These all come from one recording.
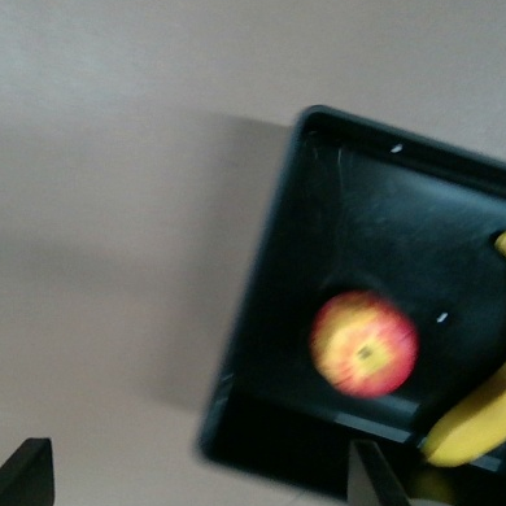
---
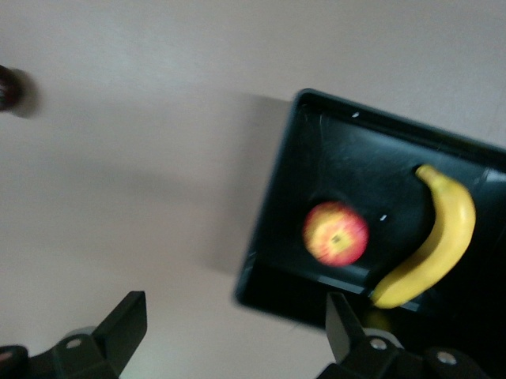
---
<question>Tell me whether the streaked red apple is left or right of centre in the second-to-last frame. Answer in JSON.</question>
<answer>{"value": "right"}</answer>
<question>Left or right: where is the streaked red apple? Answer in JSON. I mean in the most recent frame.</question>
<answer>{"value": "right"}</answer>
